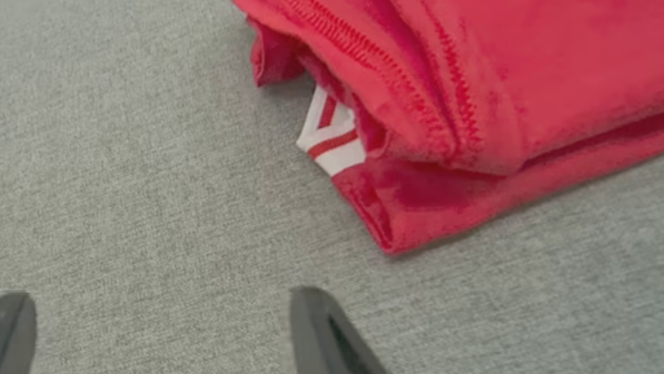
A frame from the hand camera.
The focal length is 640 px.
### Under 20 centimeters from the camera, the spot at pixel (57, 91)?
No

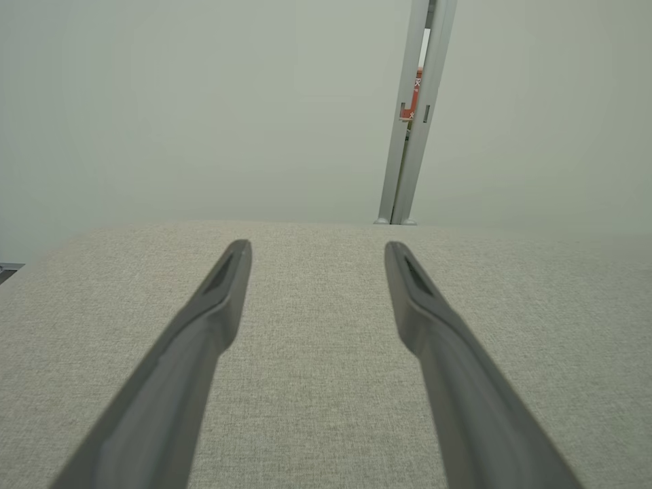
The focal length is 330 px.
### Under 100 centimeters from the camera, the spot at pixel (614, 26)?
Yes

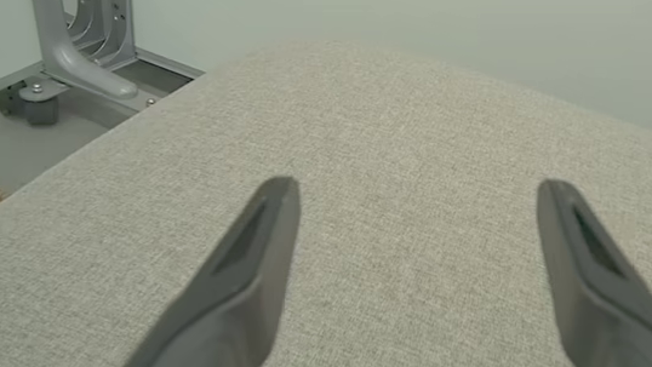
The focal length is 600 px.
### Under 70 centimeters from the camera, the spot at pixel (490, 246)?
Yes

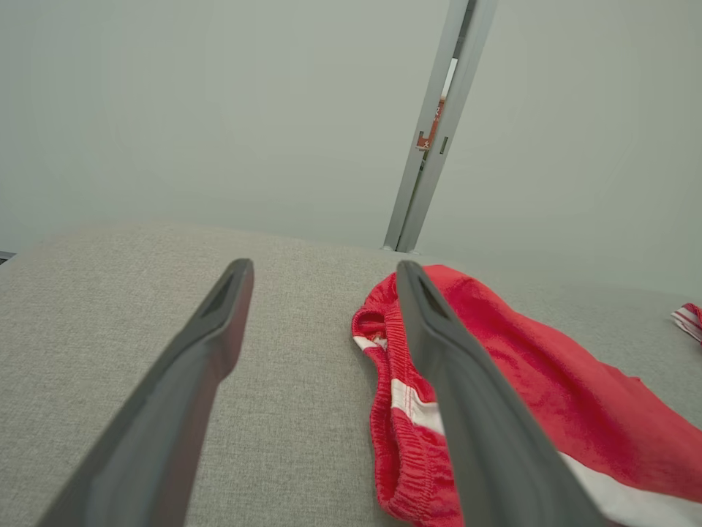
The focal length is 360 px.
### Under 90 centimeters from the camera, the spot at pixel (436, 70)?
Yes

